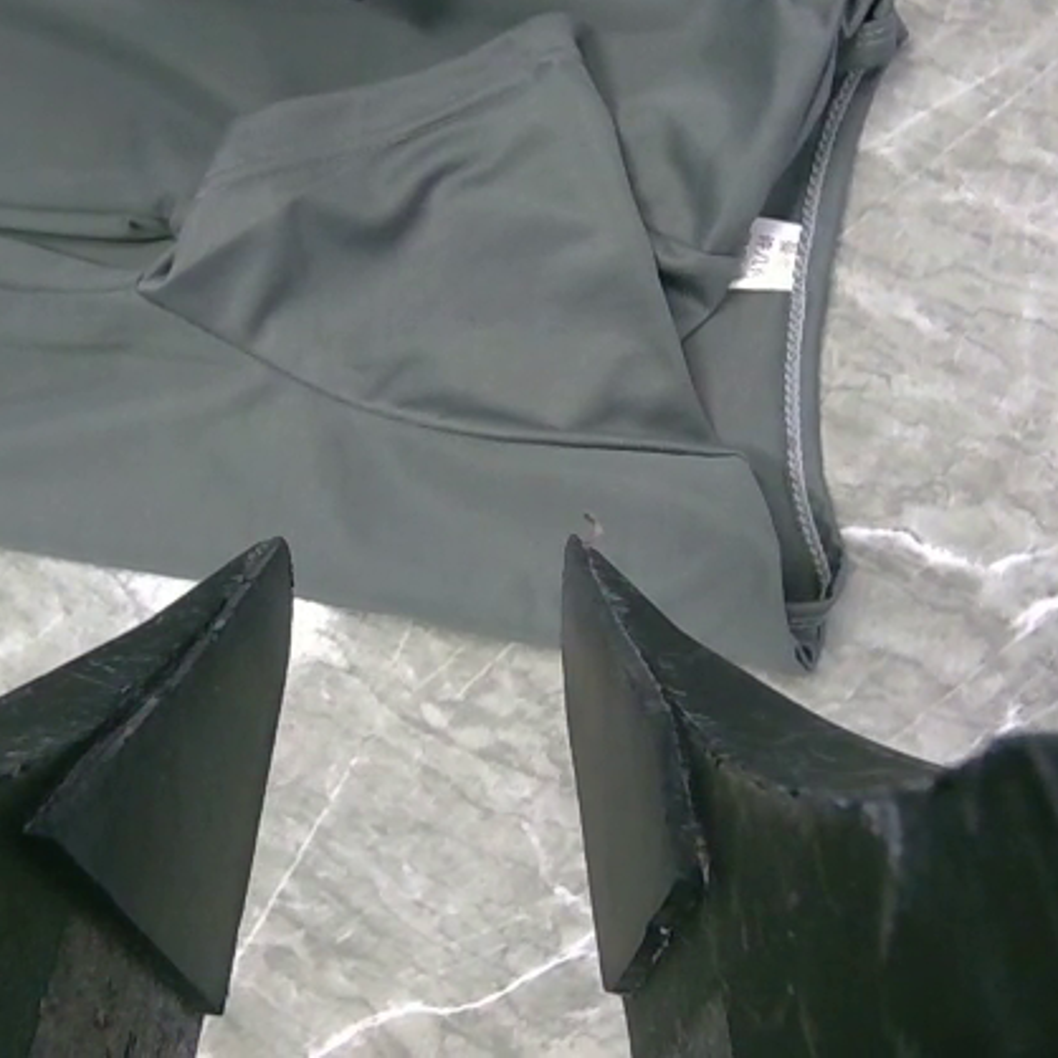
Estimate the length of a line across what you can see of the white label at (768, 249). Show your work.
Real size ≈ 2.1 cm
Edges: (762, 288), (773, 221)
Apparent size = √((773 − 762)² + (288 − 221)²) = 68 px
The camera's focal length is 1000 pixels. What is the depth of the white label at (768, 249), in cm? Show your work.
Depth = focal length × real size ÷ apparent size = 1000 × 2.1 ÷ 68 = 30.9 cm
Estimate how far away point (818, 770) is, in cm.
6.8
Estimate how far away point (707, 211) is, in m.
0.296
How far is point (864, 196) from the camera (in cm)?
29.7
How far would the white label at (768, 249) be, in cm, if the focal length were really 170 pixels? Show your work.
Depth = focal length × real size ÷ apparent size = 170 × 2.1 ÷ 68 = 5.2 cm
